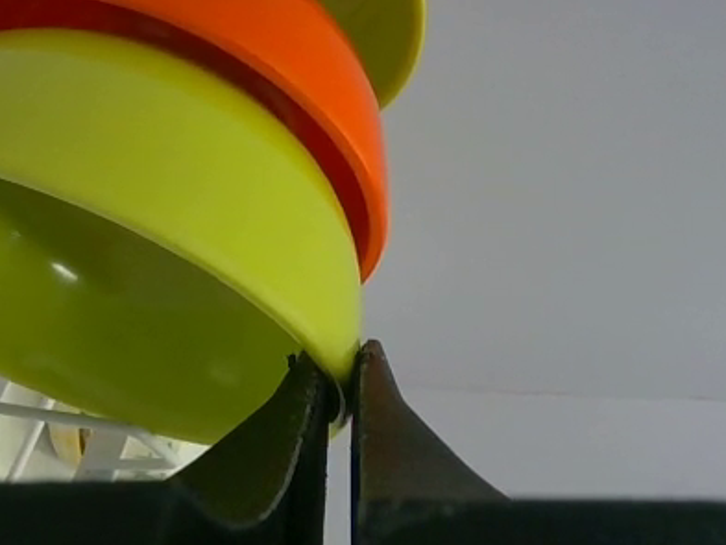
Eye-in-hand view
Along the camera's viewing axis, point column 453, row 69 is 0.51 m out.
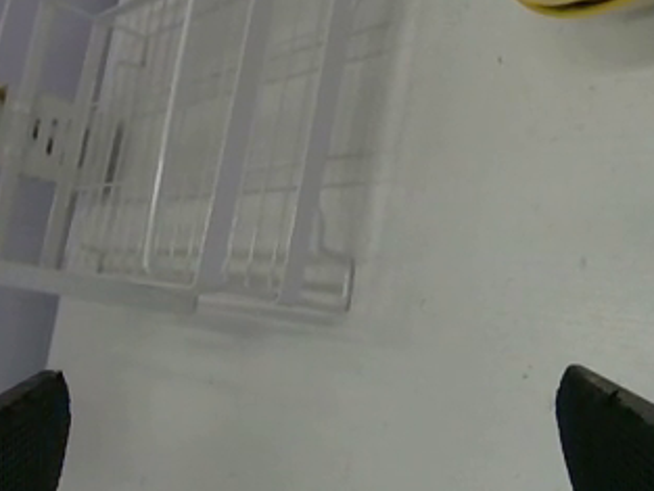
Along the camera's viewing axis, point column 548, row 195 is 0.40 m out.
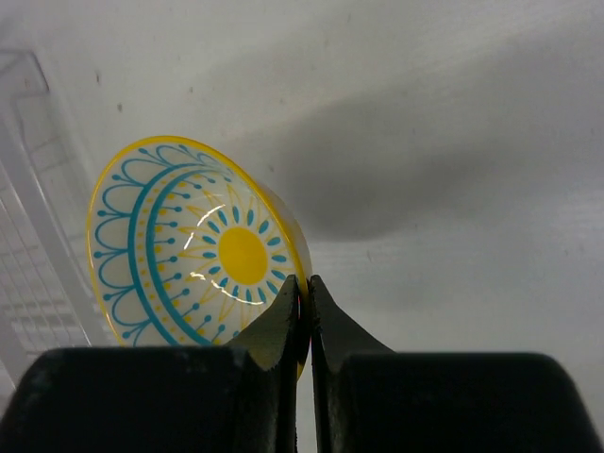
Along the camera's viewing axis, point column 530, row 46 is 0.15 m out.
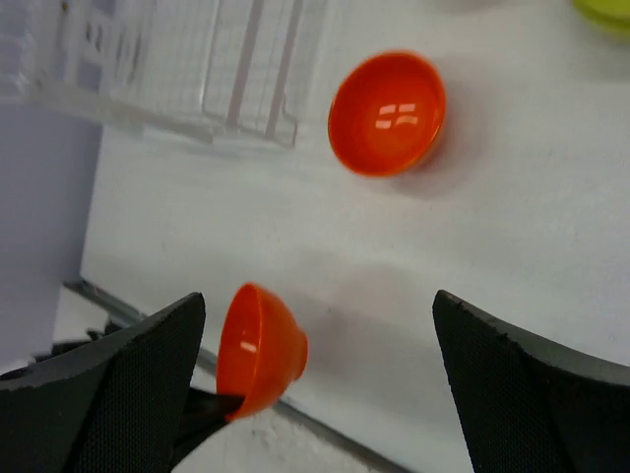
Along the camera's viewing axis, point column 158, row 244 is 0.61 m out.
